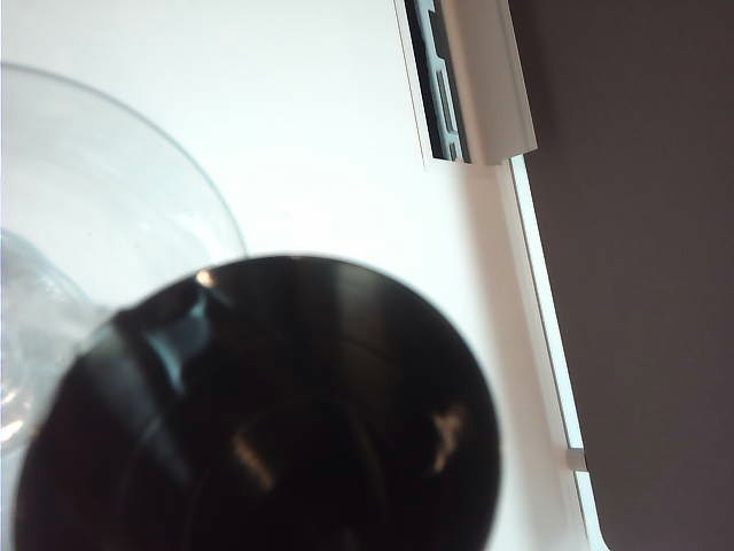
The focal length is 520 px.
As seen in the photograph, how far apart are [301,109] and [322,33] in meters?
0.076

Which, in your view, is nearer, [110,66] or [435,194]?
[110,66]

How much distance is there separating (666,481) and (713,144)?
0.296 metres

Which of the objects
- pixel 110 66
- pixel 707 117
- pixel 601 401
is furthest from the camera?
pixel 601 401

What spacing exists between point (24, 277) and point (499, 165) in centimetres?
45.1

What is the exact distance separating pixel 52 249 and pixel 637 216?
449 millimetres

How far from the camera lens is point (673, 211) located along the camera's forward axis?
448 millimetres

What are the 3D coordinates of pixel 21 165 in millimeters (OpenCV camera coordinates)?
(-165, -50, 245)

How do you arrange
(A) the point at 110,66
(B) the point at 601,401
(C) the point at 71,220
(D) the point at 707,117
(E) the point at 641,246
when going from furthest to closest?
(B) the point at 601,401 > (E) the point at 641,246 > (D) the point at 707,117 > (A) the point at 110,66 > (C) the point at 71,220

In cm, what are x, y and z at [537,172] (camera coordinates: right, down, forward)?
(16.8, -10.4, 53.7)

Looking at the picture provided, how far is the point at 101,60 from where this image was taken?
281mm

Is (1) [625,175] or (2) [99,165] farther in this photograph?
(1) [625,175]

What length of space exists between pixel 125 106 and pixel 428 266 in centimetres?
25.6

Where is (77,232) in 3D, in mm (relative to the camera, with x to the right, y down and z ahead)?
(-145, -20, 256)

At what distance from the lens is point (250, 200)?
1.084 feet

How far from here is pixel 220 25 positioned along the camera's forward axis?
0.339m

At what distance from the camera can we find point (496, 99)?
0.528 metres

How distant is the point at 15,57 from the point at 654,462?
55.7cm

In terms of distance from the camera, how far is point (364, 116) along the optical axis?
1.381 ft

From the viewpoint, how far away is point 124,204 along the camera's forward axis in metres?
0.274

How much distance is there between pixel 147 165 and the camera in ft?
0.943

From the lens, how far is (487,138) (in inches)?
21.07

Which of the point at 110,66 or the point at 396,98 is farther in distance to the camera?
the point at 396,98
